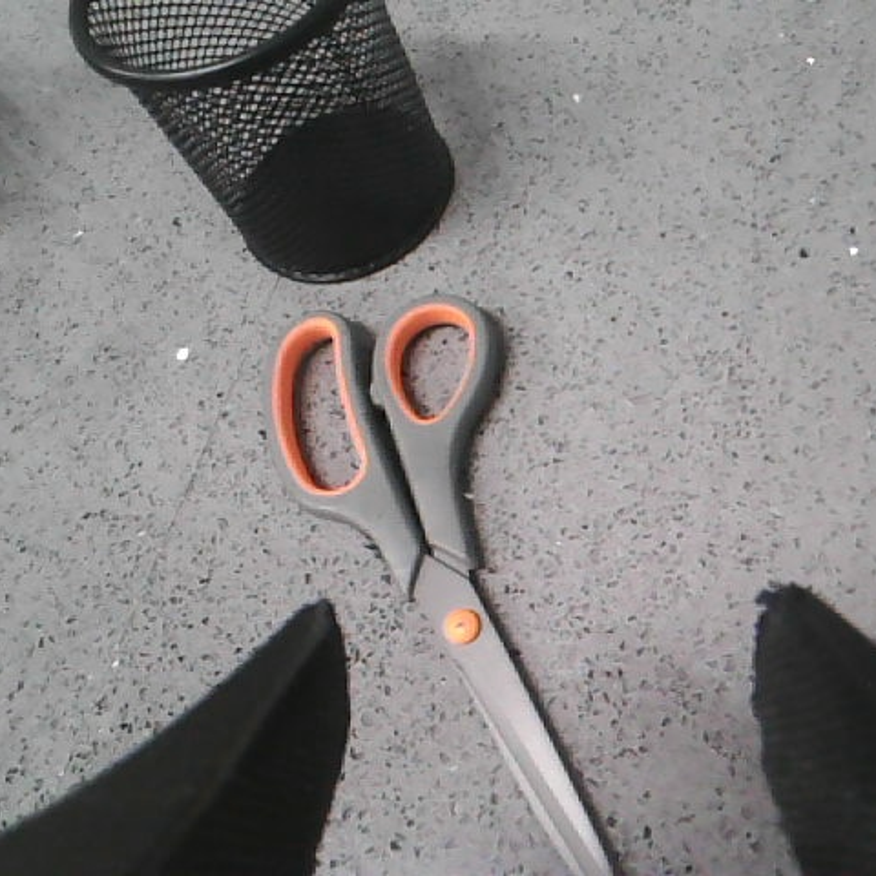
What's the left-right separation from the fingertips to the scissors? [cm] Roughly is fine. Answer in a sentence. It comes to 4 centimetres left.
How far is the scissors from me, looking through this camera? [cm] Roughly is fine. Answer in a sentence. I'd estimate 27 centimetres.
